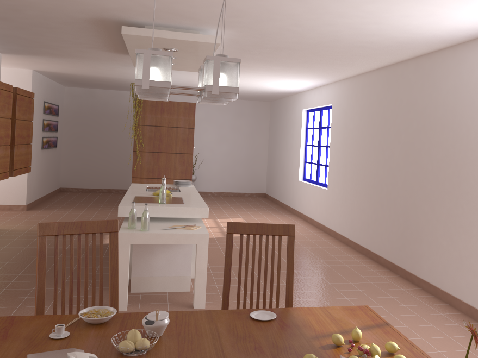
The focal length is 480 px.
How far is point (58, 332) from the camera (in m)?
1.663
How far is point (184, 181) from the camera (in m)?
6.449
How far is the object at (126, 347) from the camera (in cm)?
158.1
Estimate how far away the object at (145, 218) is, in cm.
408.5
